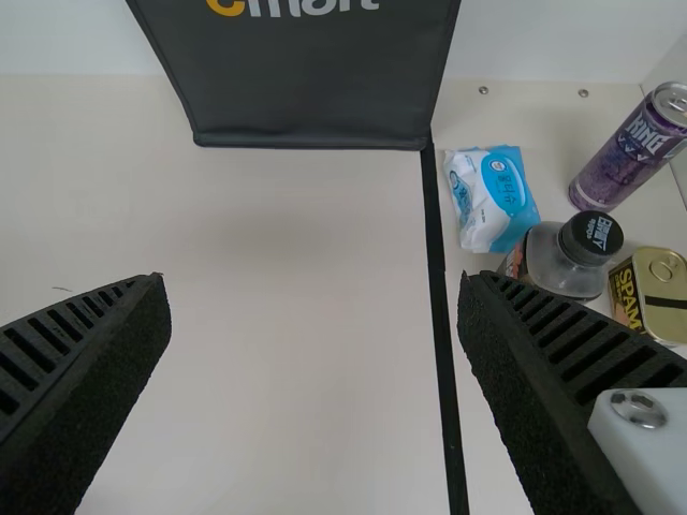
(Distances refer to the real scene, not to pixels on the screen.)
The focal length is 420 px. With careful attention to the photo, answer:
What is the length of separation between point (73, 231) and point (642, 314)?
2.017ft

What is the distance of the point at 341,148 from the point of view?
536 mm

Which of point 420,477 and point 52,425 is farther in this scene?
point 420,477

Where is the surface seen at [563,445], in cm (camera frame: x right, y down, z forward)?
(3.2, 2.8, 6.2)

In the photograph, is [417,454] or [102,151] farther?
[102,151]

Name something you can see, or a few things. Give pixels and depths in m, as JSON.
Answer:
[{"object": "purple can", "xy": [633, 150], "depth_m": 0.408}, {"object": "dark-capped jar", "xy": [563, 258], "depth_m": 0.335}, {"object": "yellow tin", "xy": [649, 295], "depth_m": 0.415}]

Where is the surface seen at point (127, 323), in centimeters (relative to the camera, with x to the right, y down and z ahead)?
(-4.6, 1.4, 8.9)

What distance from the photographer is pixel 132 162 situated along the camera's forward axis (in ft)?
1.714

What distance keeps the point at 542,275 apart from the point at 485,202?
0.436ft

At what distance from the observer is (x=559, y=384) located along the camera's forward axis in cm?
7.1

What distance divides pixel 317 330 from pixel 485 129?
351mm

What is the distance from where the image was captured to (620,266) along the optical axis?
0.450 metres

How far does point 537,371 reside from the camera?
74mm

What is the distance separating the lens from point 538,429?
7.0 cm

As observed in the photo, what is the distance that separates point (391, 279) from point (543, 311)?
37.6cm

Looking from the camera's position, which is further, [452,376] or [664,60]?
[664,60]

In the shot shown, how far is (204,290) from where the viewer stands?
455mm

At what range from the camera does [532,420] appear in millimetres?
71
